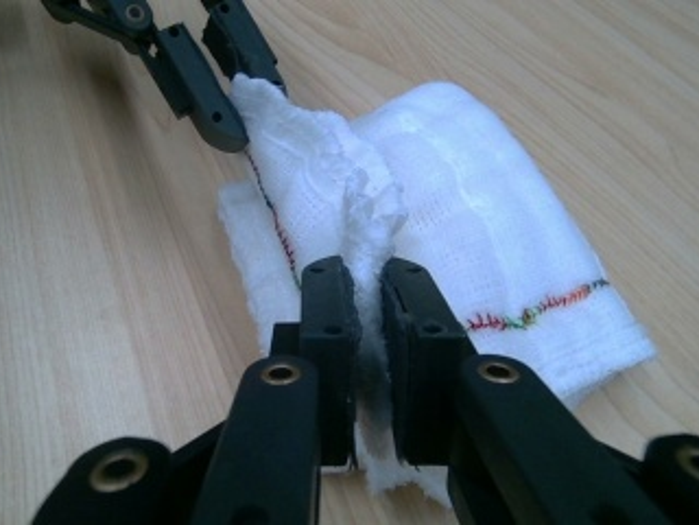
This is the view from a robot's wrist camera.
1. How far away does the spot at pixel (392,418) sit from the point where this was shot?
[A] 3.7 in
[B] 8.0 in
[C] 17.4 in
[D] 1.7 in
[A]
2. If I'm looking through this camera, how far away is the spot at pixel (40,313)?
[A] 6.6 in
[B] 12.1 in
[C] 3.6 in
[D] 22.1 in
[A]
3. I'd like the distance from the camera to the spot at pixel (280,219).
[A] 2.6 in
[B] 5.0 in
[B]
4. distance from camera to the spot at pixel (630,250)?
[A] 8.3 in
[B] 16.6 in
[A]
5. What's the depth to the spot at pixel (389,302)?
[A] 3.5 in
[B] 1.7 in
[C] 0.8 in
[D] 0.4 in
[A]
